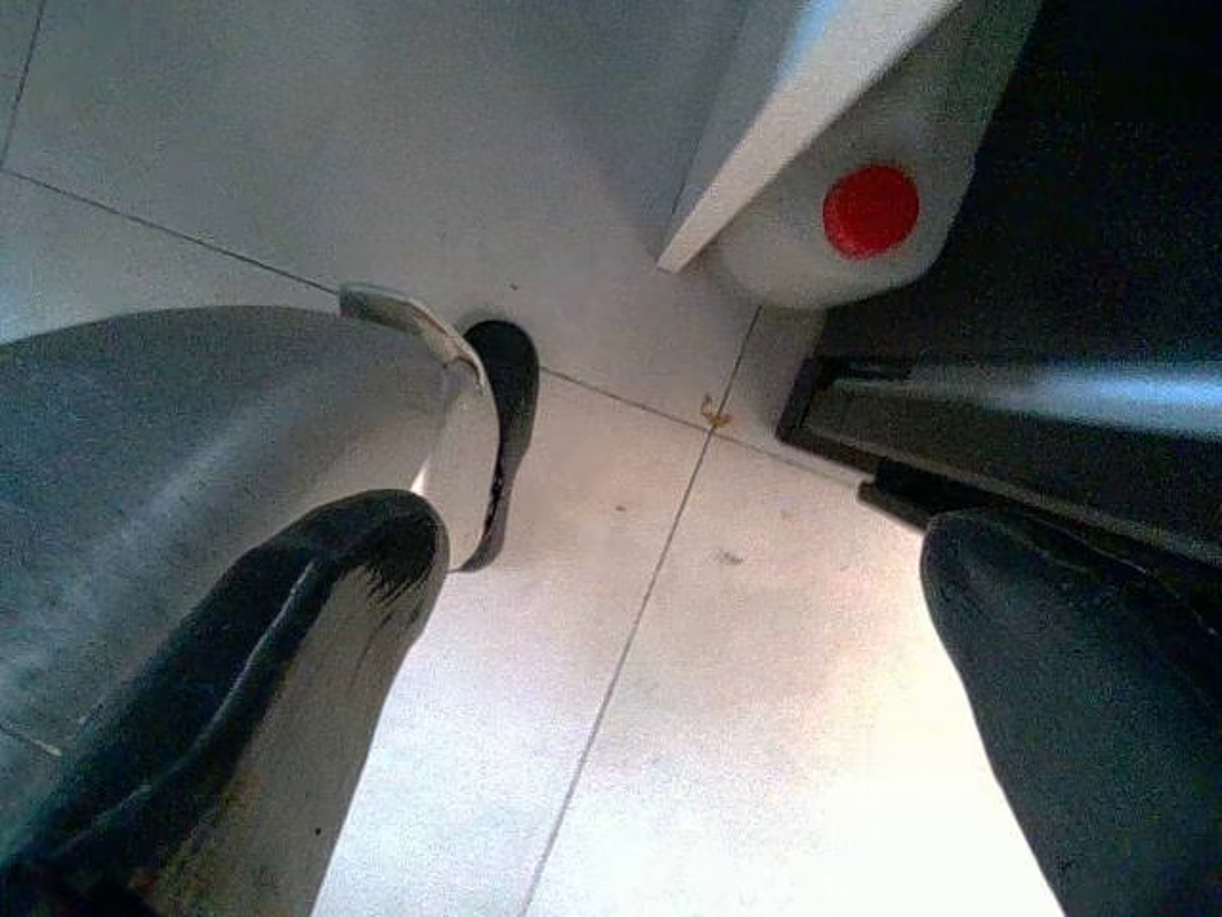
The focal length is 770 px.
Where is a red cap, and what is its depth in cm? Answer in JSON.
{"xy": [869, 209], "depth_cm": 40.2}
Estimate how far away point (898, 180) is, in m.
0.397
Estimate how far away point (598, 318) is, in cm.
60.8
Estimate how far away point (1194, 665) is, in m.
0.064
